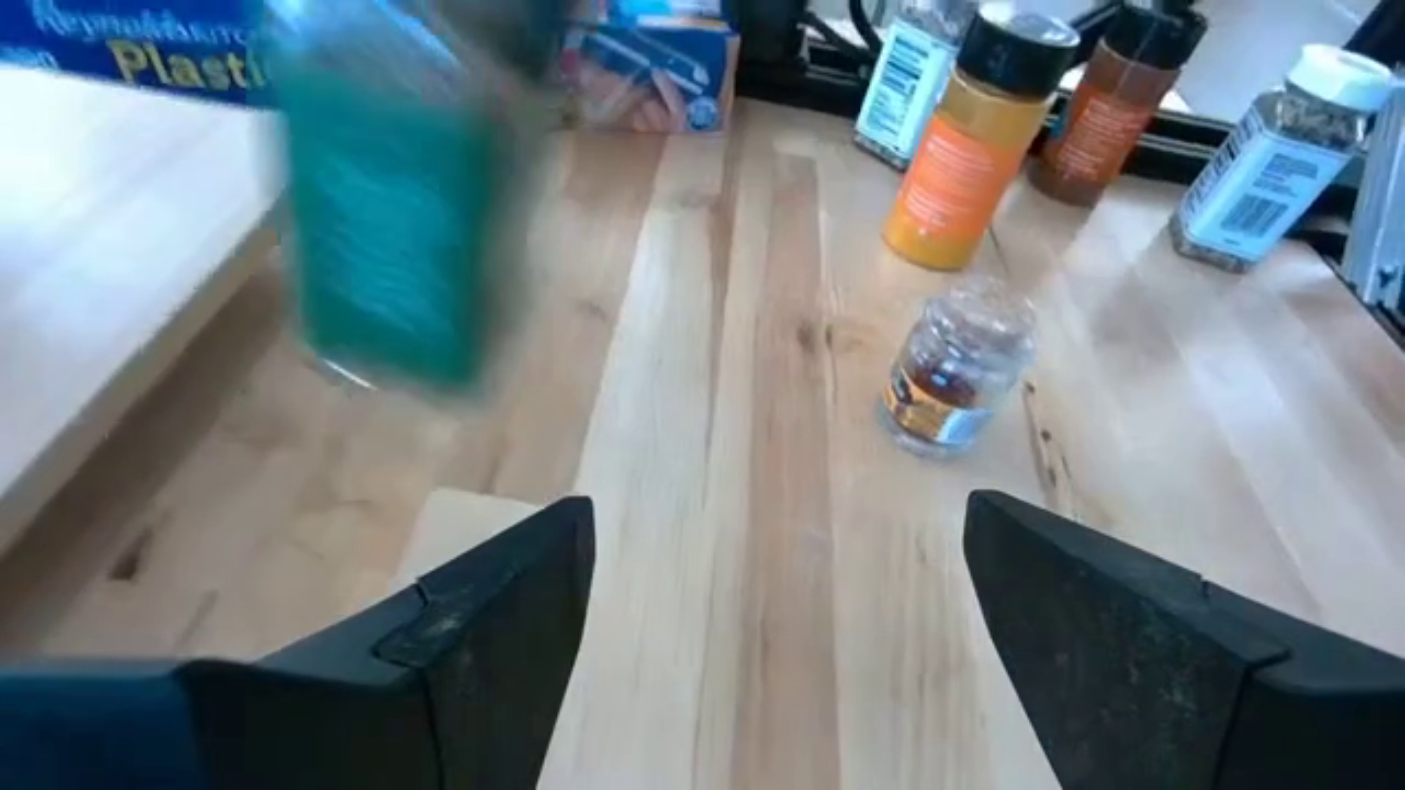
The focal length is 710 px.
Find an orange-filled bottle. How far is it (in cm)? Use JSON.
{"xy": [1017, 47], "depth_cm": 28.4}
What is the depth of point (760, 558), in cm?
22.8
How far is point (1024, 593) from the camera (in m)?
0.088
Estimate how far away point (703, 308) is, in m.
0.308
